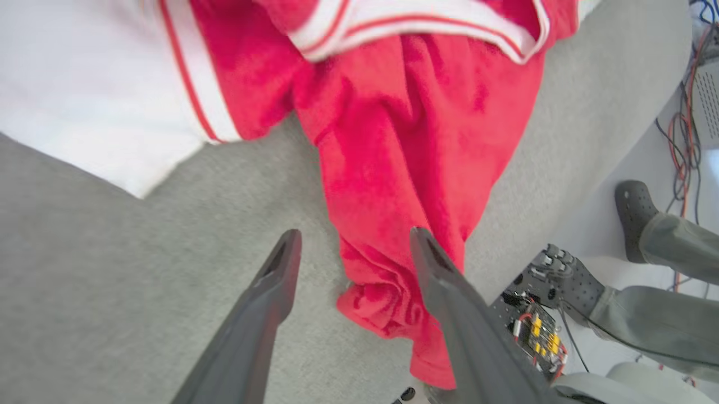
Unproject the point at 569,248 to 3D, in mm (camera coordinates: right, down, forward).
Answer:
(501, 128, 639)

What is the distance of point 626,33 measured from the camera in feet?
0.91

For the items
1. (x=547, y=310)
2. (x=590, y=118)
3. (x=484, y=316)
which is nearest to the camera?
(x=484, y=316)

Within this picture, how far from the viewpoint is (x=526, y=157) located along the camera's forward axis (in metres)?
0.24

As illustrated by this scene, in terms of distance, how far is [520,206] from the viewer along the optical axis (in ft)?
0.80

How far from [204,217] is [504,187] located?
0.22m

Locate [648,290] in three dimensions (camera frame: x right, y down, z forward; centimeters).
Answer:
(62.3, 20.6, 55.6)

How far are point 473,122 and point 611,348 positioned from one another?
940mm

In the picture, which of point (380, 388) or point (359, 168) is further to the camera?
point (380, 388)

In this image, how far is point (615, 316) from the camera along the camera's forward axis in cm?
56.8

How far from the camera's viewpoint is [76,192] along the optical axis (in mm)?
137

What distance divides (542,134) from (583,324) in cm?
67.4

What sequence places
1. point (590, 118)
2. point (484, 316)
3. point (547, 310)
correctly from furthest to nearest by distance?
point (547, 310) → point (590, 118) → point (484, 316)

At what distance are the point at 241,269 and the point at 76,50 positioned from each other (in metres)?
0.14

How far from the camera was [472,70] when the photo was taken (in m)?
0.17

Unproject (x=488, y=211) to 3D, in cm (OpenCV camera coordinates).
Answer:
(10.9, 1.5, 22.8)

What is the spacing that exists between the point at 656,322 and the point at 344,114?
74.8 cm

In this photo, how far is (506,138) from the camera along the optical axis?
0.20 meters

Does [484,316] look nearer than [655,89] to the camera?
Yes

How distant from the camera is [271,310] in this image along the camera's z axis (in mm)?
74

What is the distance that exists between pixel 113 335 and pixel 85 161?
9.5 centimetres

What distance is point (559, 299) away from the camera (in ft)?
1.67
